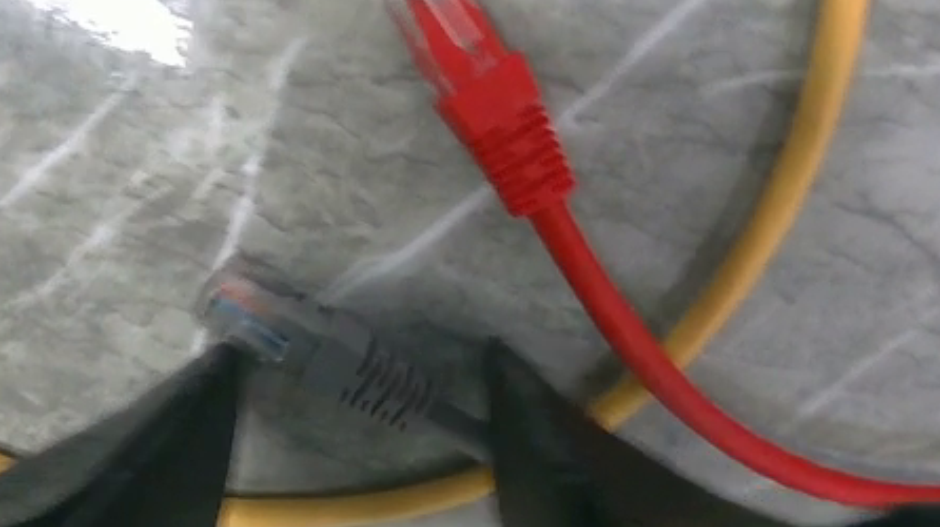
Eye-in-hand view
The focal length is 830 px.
(1) Suppose a robot labels objects in order along a horizontal pass, and the red plug at pixel 447,24 gets an earlier label than the grey plug at pixel 300,340. Did it start at the right or left?
A: left
B: right
Solution: B
(2) Tapping the grey plug at pixel 300,340 on its right edge sends it which way, away from the centre or toward the centre of the image?
A: toward the centre
B: away from the centre
Solution: B
(3) If this image loads line by line from the bottom up, which of the red plug at pixel 447,24 or the grey plug at pixel 300,340 appears on screen first?
A: the red plug
B: the grey plug
Solution: B
